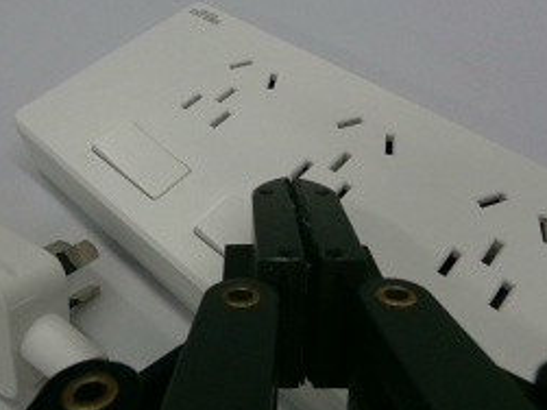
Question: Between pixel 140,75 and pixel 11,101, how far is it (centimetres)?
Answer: roughly 7 cm

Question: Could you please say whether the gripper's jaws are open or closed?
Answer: Closed, or nearly so

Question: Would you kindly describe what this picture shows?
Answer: A black two-fingered gripper is held over a white power strip with slotted sockets and large switches, with a white plug with metal prongs lying to the left, all on a pale surface.

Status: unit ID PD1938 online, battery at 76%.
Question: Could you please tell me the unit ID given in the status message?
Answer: PD1938

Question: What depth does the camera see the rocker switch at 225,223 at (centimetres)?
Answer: Depth: 12 cm.

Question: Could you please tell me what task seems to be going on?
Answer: The robot gripper seems to be reaching towards a power strip, perhaps to press one of its switches.

